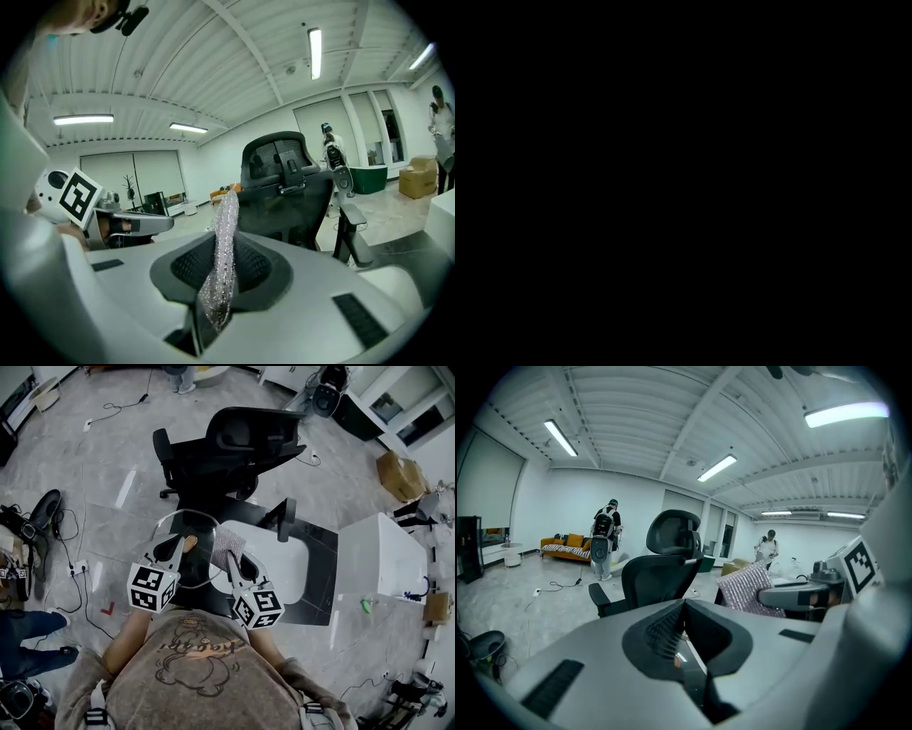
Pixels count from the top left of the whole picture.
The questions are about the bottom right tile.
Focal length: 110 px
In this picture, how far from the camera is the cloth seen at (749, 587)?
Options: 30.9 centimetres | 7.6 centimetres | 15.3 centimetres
15.3 centimetres

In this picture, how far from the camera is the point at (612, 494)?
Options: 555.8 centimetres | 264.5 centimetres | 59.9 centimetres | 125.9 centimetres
264.5 centimetres

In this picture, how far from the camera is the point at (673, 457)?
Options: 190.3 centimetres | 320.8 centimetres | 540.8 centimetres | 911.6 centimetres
190.3 centimetres

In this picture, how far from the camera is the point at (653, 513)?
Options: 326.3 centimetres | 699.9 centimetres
326.3 centimetres

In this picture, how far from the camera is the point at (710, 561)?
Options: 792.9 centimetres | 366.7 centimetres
366.7 centimetres

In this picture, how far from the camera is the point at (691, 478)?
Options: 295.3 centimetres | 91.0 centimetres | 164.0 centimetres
295.3 centimetres

